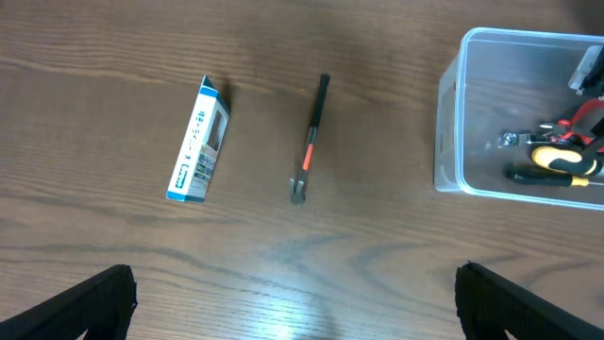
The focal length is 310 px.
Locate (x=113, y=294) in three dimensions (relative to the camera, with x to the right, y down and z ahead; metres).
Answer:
(-0.051, 0.033, 0.081)

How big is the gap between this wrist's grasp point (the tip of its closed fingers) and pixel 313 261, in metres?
0.312

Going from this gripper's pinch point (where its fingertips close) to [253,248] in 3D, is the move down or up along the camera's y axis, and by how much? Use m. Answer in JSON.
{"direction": "down", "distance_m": 0.069}

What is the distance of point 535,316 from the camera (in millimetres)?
64

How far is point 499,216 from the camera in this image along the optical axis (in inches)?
15.56

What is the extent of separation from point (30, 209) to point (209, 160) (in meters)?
0.269

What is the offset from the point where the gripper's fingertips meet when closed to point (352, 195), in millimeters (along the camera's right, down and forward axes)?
(65, -1, 312)

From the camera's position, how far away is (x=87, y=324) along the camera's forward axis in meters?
0.071

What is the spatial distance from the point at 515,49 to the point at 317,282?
1.197 feet

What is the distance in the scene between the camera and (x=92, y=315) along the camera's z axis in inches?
2.85

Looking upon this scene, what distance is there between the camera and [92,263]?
0.405 metres

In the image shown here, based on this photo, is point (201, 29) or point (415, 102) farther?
point (201, 29)

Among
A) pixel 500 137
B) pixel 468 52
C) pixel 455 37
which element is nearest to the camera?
pixel 468 52

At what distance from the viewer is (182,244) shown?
1.329ft

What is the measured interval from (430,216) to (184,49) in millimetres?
421

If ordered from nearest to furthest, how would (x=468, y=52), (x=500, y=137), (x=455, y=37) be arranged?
(x=468, y=52) < (x=500, y=137) < (x=455, y=37)

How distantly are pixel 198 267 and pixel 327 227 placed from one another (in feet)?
0.577

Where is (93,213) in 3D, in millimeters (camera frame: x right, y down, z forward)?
(-288, 59, 416)

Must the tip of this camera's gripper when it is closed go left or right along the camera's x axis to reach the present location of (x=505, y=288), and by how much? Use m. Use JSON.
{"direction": "right", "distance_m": 0.049}

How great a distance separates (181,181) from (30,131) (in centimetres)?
28.7

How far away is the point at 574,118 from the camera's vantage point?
1.301ft

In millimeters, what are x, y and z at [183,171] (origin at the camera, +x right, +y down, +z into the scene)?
(-135, 1, 341)

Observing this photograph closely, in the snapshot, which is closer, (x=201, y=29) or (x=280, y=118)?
(x=280, y=118)

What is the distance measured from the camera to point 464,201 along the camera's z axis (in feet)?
1.312

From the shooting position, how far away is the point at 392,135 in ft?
1.374

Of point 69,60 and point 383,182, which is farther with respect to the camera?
point 69,60

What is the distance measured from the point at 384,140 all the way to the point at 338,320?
0.241 metres
